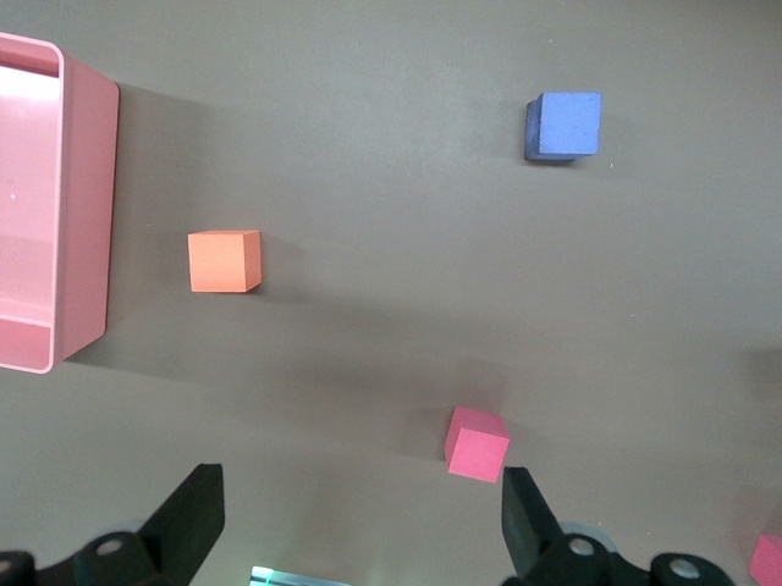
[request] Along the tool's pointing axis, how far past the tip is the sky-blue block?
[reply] roughly 0.321 metres
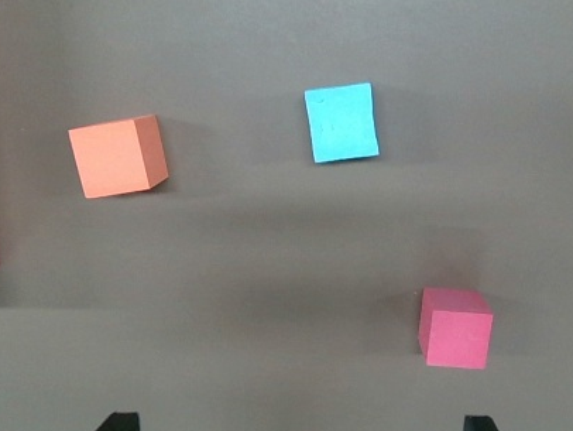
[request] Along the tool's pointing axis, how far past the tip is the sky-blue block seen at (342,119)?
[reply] roughly 0.318 metres
